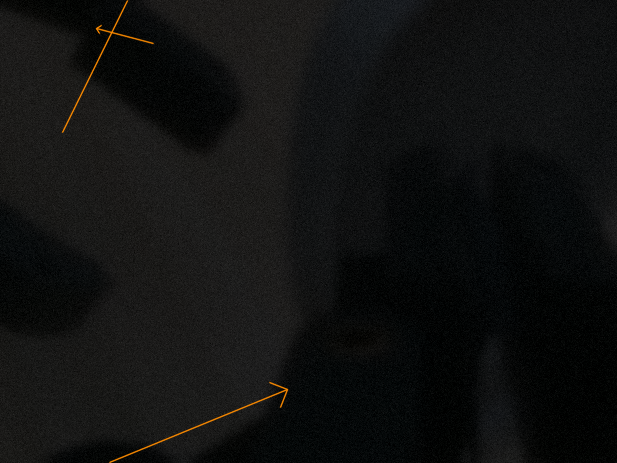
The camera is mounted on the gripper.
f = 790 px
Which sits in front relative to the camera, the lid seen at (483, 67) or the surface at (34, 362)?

lid seen at (483, 67)

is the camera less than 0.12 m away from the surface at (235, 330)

Nope.

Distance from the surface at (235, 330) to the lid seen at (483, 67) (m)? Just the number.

0.182

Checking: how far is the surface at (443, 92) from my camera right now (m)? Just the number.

0.098

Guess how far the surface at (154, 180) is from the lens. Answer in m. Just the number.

0.312

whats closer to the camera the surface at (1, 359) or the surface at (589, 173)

surface at (589, 173)

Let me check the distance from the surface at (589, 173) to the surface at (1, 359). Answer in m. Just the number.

0.187

